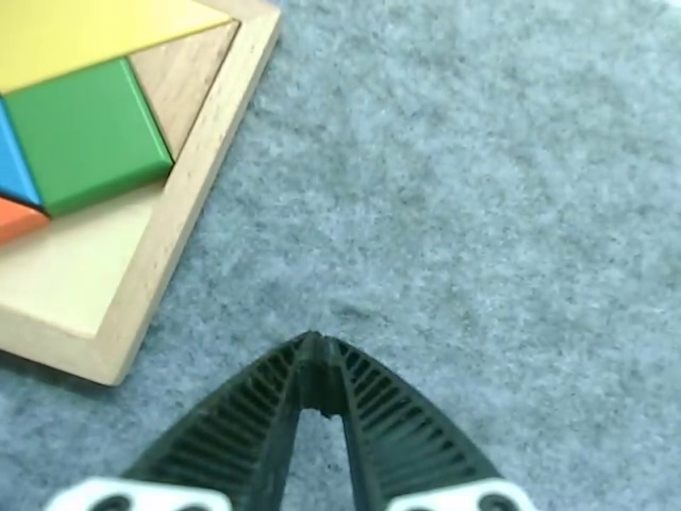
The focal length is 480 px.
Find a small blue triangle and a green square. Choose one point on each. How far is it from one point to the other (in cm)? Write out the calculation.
Small blue triangle: pixel (17, 185), depth: about 12.7 cm
Green square: pixel (90, 138), depth: about 13.2 cm
Gap in the image plane: about 2.2 cm
Depth gap = 13.2 - 12.7 = 0.5 cm
Total distance = sqrt(gap in the image plane^2 + depth gap^2) = sqrt(2.2^2 + 0.5^2) = 2.3 cm
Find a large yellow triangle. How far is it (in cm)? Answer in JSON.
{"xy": [50, 37], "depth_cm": 13.6}
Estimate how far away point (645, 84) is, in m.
0.174
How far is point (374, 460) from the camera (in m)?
0.083
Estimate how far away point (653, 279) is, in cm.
15.9
